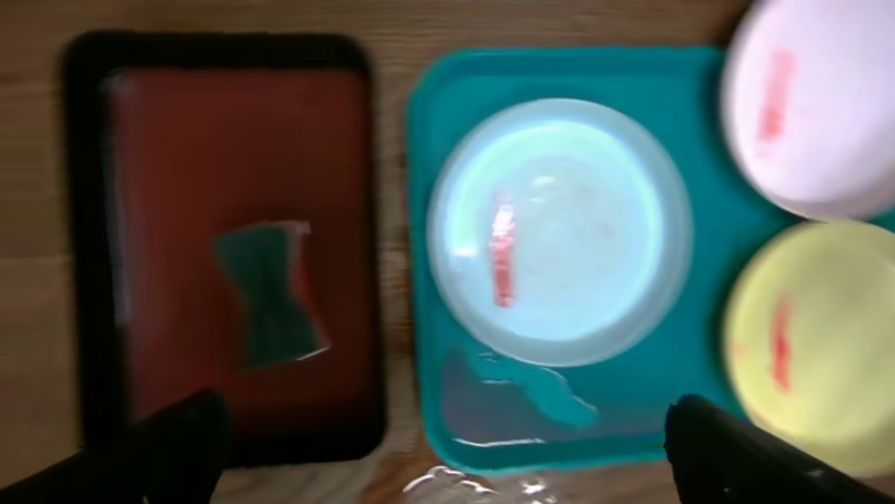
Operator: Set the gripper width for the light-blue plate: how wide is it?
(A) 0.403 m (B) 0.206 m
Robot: (B)
